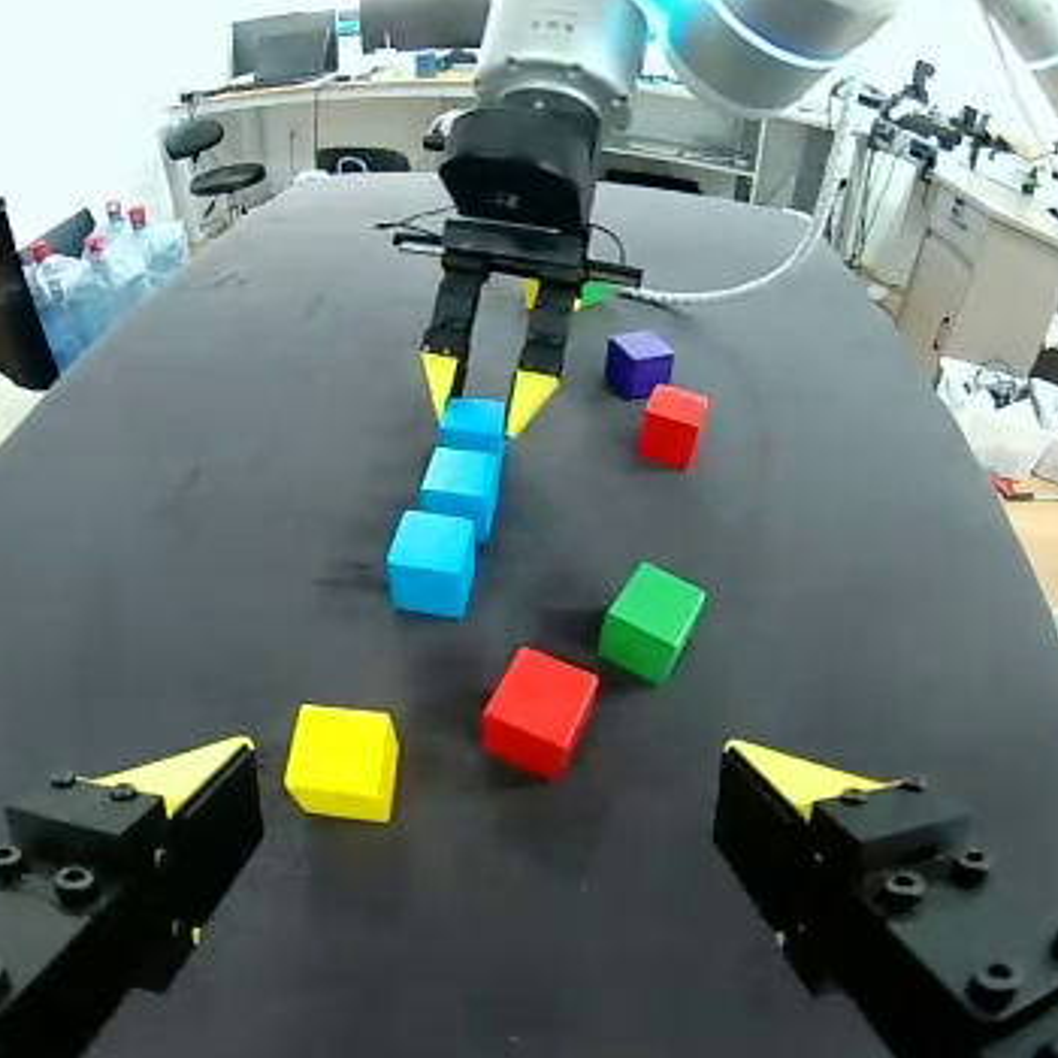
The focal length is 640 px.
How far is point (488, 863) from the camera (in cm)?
19.2
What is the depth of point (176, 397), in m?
0.385
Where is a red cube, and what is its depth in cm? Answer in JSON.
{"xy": [539, 708], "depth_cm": 20.4}
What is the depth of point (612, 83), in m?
0.279
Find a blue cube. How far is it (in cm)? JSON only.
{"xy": [433, 551], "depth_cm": 25.2}
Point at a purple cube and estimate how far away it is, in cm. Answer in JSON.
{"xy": [633, 355], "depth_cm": 36.3}
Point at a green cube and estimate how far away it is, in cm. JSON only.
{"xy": [654, 612], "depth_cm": 23.2}
